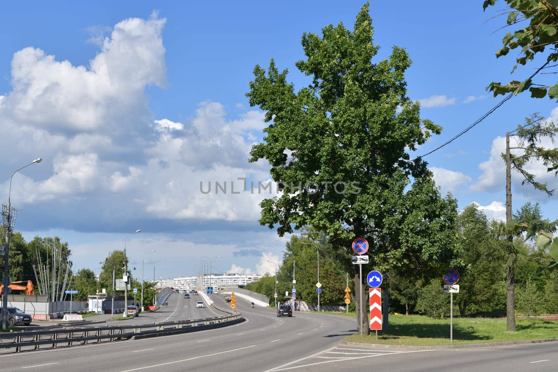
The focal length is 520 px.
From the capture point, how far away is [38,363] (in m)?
16.6

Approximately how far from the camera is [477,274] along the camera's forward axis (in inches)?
2131

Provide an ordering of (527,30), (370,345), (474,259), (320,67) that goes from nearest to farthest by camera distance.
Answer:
(527,30) → (370,345) → (320,67) → (474,259)

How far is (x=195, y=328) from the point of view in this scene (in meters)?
37.5

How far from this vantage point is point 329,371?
46.8ft

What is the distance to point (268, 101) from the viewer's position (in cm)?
2673

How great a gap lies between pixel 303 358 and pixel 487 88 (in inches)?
603

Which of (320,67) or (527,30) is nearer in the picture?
(527,30)

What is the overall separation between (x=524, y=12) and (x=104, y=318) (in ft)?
226

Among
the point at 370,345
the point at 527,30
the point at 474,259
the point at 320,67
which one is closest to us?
the point at 527,30

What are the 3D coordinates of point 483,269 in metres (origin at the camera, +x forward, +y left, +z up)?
(54.31, -21.20, -8.65)

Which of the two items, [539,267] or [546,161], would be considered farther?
[546,161]

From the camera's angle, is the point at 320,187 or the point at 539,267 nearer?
the point at 539,267

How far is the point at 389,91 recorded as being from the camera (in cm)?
2580

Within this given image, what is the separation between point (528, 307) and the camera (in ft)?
140

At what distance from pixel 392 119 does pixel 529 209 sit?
17.1 m

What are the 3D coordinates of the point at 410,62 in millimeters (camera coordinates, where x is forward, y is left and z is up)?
(26031, -6552, 6144)

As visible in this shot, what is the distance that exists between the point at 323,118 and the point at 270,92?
3721 millimetres

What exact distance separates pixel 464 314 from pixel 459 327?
83.5ft

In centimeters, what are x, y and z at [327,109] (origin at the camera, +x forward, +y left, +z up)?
(2642, -248, 388)

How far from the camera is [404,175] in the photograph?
24.8m

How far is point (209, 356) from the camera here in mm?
18875

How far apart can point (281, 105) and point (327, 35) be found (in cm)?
429
